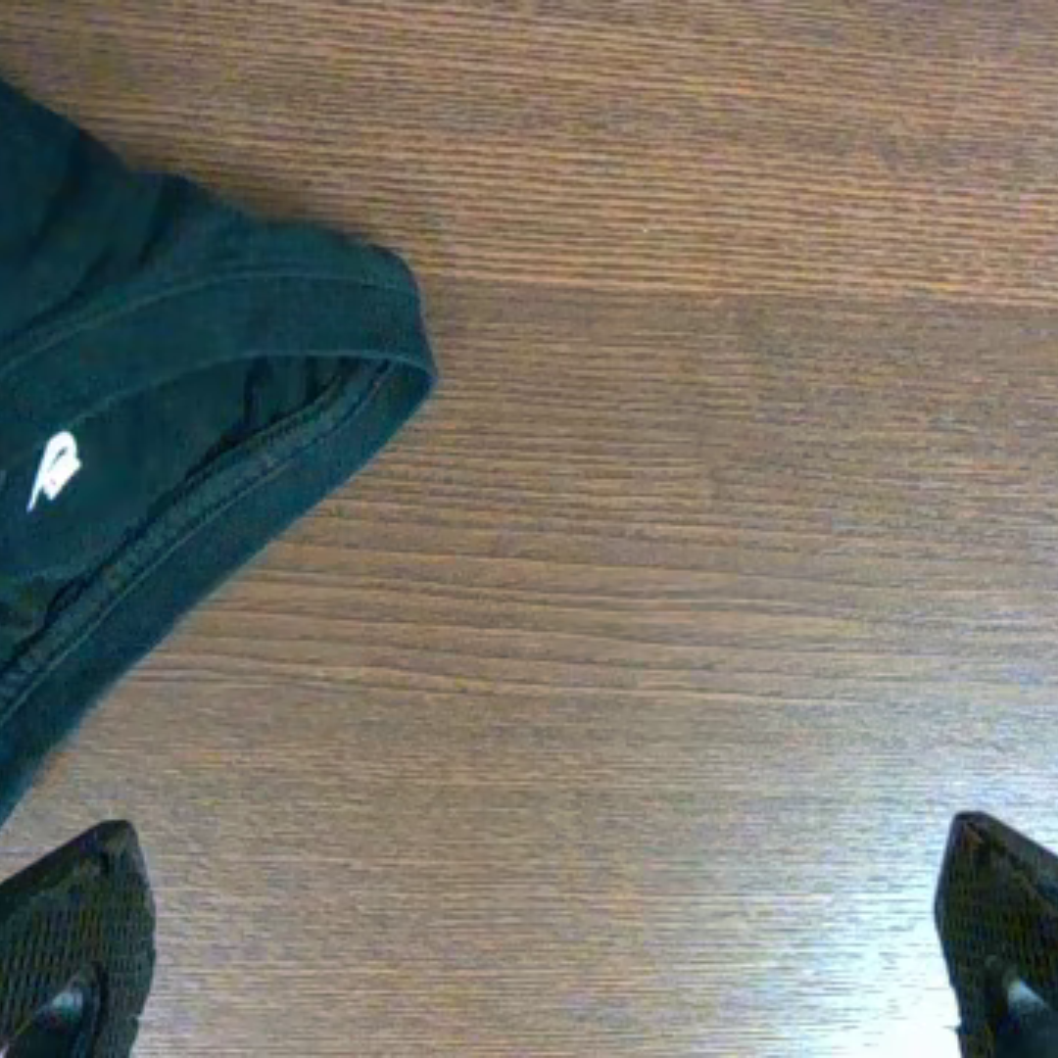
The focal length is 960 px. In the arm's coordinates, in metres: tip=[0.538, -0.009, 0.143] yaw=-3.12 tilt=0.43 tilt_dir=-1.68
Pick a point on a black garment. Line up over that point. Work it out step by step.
Black garment: at (10, 380)
Where the gripper would land: (514, 644)
Offset right in the image ≈ -0.108 m
Offset up in the image ≈ 0.061 m
Image right, in the arm's axes = (cos(yaw), sin(yaw)) = (cos(-3.12), sin(-3.12)) = (-1.000, -0.022)
Image up, in the arm's axes = (-sin(yaw), cos(yaw)) = (0.022, -1.000)
Move = offset right × image right + offset up × image up = -0.108 × (-1.000, -0.022) + 0.061 × (0.022, -1.000) = (0.109, -0.059) m
Goal = tip + move = (0.538, -0.009) + (0.109, -0.059) = (0.647, -0.068) m
Distance to move = √(0.109² + (-0.059)²) = 0.124 m
Already lined up (within 0.02 m)? 0.124 ≥ 0.02, so no
